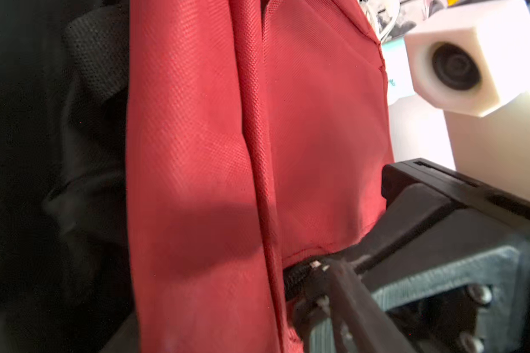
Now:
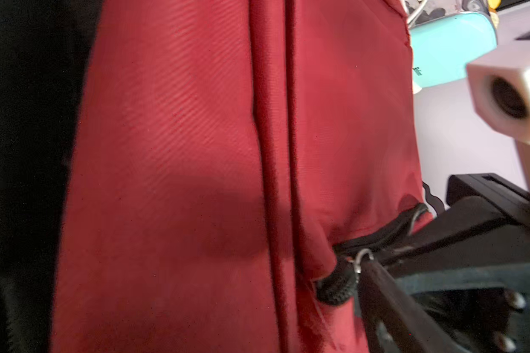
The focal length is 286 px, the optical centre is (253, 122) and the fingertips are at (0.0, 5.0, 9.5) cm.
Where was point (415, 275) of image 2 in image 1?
[380, 291]
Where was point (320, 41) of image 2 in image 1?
[295, 68]
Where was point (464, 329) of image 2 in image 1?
[427, 337]
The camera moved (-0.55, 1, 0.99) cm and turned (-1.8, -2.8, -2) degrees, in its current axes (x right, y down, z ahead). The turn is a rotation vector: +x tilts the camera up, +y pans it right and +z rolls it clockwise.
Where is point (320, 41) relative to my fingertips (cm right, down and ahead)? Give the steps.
Same point in image 1: (295, 68)
Lens distortion: small, but non-square pixels can throw off triangulation
Estimated depth ≈ 13.2 cm
Right of the camera ≈ 3.1 cm
Down from the camera ≈ -3.5 cm
Offset = (right, down, depth) − fingertips = (3.1, -3.5, 13.2) − (0.0, 5.0, 9.5) = (3.1, -8.5, 3.7) cm
Between the fingers? no
